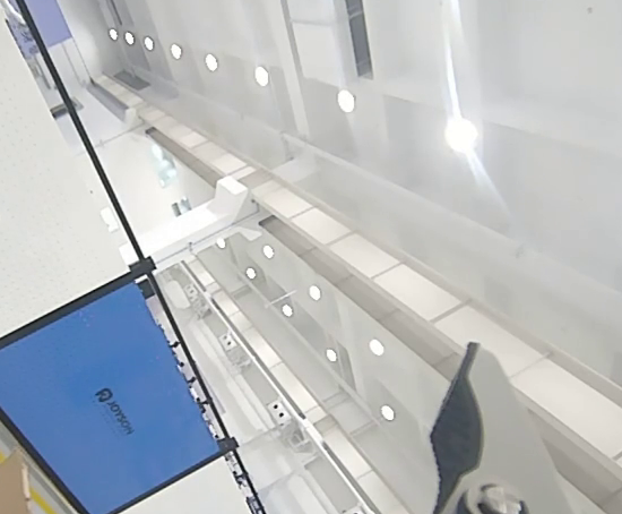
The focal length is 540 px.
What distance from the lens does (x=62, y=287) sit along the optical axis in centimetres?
241.9

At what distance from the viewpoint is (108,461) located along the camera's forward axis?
2961 millimetres

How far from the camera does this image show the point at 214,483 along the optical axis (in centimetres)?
345.0

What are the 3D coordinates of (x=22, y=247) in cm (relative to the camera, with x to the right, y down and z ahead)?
(-127.6, -6.0, 224.8)

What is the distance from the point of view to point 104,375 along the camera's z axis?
2724mm

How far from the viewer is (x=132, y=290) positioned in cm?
262.2

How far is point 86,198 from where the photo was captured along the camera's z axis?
2.332m

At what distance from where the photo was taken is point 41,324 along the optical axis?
242.8cm

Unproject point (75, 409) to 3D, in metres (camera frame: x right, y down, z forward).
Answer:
(-1.260, 0.822, 2.710)

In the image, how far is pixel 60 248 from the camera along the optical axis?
7.695 feet

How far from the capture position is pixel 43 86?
2189 mm
